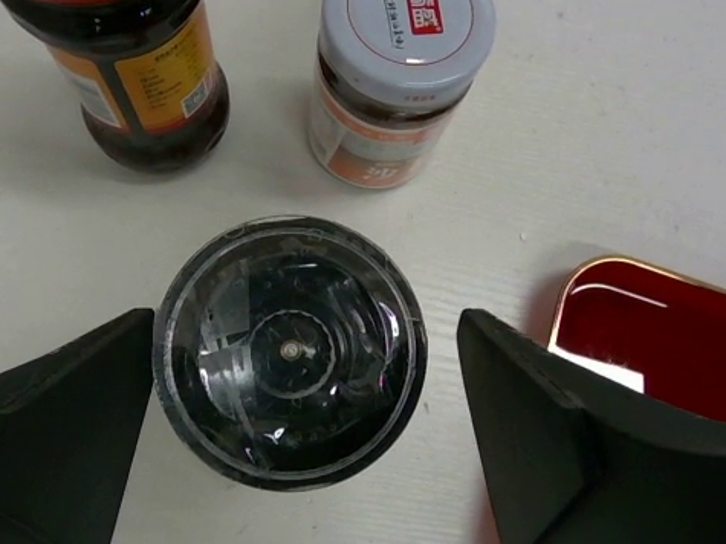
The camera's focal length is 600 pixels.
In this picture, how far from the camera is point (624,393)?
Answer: Approx. 9.5 centimeters.
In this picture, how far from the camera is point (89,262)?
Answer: Approx. 25.9 centimeters.
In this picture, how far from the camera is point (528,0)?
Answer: Approx. 32.6 centimeters.
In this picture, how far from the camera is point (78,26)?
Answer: Approx. 16.4 centimeters.
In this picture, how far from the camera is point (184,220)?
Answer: Approx. 27.0 centimeters.
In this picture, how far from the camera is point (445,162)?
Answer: Approx. 29.6 centimeters.
